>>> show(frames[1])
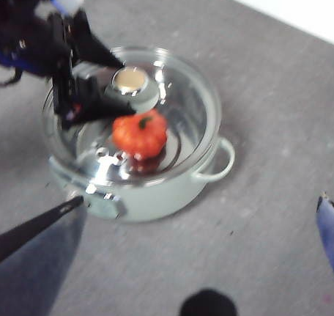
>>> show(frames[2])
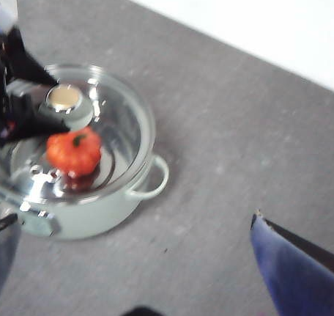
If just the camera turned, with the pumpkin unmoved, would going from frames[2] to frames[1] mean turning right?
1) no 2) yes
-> 1
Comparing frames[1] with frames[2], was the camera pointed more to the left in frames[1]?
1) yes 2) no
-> 1
